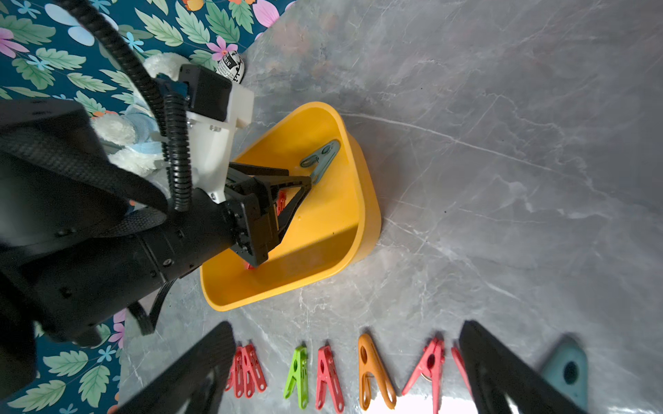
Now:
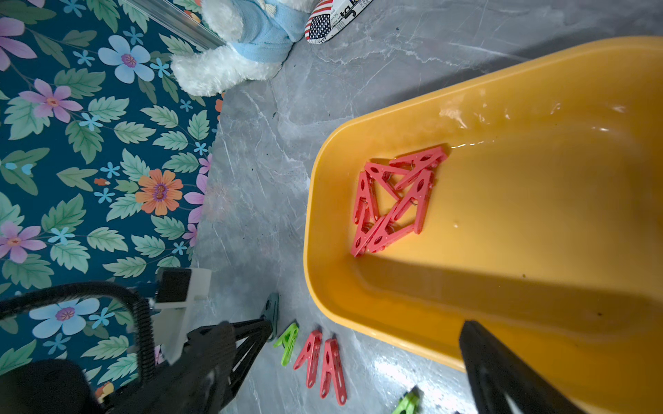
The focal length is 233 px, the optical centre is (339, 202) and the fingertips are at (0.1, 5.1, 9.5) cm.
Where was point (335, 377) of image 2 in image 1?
[253, 373]
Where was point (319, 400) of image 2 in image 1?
[247, 400]
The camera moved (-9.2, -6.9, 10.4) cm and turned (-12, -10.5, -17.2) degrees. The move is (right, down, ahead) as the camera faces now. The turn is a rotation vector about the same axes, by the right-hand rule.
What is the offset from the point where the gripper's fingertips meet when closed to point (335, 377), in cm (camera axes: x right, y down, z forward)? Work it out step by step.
Same point in image 1: (253, 373)
Lens distortion: small
Without the rotation = (253, 373) rotated by (12, 10.5, 17.2) degrees = (273, 279)
Parallax in y = 279 - 377 = -98 px
Pixels from centre = 279 - 202 = 77 px
Depth = (focal length * move down - pixels from centre * move ahead) / parallax = (233 * (-6.9) - 77 * 10.4) / (-98) = (-1607.7 - 800.8) / (-98) = -2408.5 / (-98) = 24.6 cm
Right of the camera ~ -0.5 cm
Down from the camera ~ 17.4 cm
Offset = (right, down, depth) - fingertips = (-0.5, 17.4, 24.6) - (0.1, 5.1, 9.5) = (-0.6, 12.3, 15.1) cm
Between the fingers? no
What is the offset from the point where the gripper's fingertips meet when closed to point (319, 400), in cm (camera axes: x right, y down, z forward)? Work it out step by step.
Same point in image 1: (247, 400)
Lens distortion: small
Without the rotation = (247, 400) rotated by (12, 10.5, 17.2) degrees = (264, 297)
Parallax in y = 297 - 400 = -103 px
Pixels from centre = 297 - 202 = 95 px
Depth = (focal length * move down - pixels from centre * move ahead) / parallax = (233 * (-6.9) - 95 * 10.4) / (-103) = (-1607.7 - 988) / (-103) = -2595.7 / (-103) = 25.2 cm
Right of the camera ~ -2.2 cm
Down from the camera ~ 20.1 cm
Offset = (right, down, depth) - fingertips = (-2.2, 20.1, 25.2) - (0.1, 5.1, 9.5) = (-2.3, 15.0, 15.7) cm
Between the fingers? no
